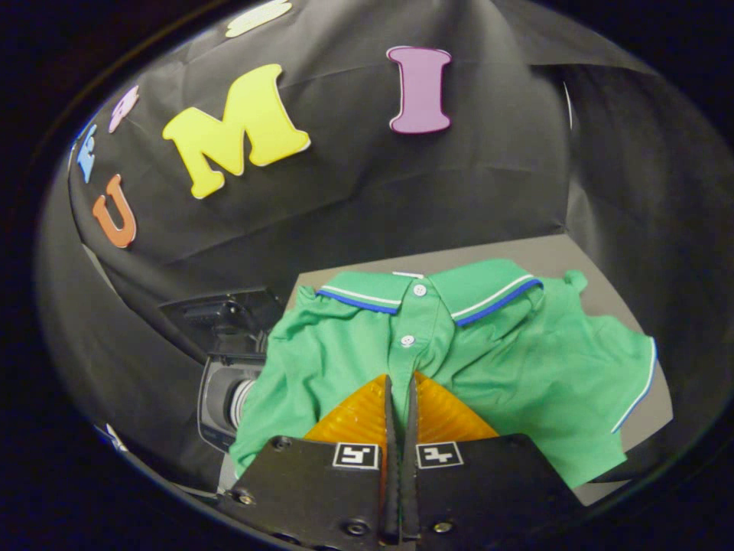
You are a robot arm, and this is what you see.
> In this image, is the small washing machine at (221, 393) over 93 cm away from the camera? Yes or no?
no
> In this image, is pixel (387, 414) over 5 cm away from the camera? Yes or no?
yes
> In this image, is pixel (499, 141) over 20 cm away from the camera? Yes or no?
yes
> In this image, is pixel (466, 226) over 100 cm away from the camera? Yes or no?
no
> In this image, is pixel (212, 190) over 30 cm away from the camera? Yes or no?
yes
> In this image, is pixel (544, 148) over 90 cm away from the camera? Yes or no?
no
